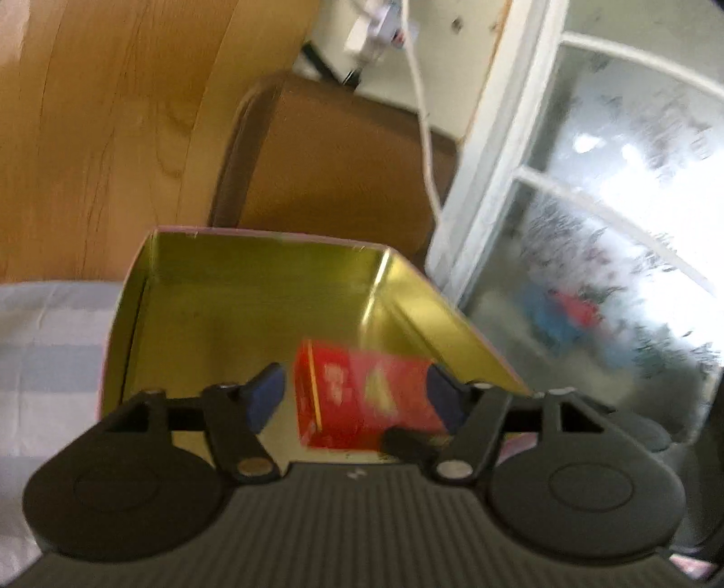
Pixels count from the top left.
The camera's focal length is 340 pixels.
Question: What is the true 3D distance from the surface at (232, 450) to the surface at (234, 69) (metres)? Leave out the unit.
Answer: 0.345

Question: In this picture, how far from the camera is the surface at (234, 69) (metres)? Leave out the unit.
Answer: 0.270

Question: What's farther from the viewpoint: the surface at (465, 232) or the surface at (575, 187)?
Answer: surface at (465, 232)

